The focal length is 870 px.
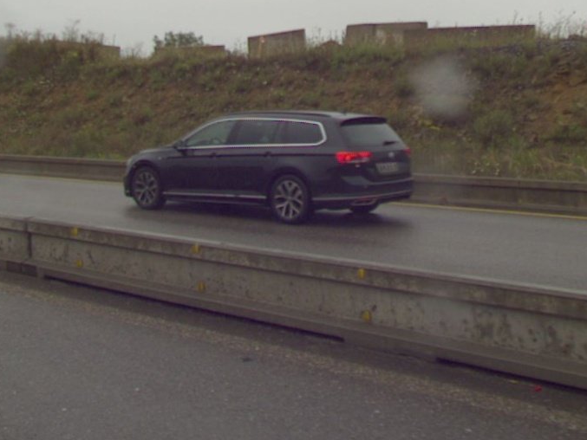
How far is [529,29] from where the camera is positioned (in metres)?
22.8

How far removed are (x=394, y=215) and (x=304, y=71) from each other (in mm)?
15911

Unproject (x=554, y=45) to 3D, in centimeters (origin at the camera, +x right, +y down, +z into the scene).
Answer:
(654, -427, 2150)

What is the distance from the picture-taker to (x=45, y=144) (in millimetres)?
26293

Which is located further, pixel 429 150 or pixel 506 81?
pixel 506 81

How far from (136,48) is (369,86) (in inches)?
713

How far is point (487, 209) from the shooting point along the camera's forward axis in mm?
10239

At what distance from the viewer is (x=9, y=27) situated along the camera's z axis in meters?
34.1

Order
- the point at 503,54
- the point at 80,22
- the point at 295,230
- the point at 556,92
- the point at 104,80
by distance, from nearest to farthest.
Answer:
the point at 295,230 < the point at 556,92 < the point at 503,54 < the point at 104,80 < the point at 80,22

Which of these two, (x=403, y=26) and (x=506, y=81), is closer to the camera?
(x=506, y=81)

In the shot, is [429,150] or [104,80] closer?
[429,150]

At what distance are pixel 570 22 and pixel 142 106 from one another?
528 inches

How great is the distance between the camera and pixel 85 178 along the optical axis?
62.9 ft

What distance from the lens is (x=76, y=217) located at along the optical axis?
12.1 meters

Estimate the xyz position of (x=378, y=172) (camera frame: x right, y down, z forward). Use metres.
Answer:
(0.99, -0.54, 10.20)

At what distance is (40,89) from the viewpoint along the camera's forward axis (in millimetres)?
31771

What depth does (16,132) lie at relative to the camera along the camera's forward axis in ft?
98.4

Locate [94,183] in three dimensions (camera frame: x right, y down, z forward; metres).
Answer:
(-4.30, -0.77, 18.56)

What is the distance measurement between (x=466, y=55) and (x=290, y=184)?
12.8 metres

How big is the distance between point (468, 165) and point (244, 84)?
17.0 meters

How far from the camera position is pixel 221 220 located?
1193cm

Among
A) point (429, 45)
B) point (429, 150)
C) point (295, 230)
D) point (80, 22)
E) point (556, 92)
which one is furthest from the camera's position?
point (80, 22)

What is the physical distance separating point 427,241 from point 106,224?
4224 mm
